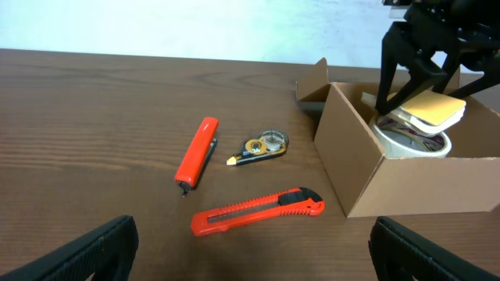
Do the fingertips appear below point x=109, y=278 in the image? No
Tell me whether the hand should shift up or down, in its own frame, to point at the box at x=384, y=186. Down
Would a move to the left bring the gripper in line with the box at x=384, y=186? No
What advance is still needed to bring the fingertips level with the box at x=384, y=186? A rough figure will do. About 14 centimeters
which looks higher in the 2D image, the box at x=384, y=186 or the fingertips The box at x=384, y=186
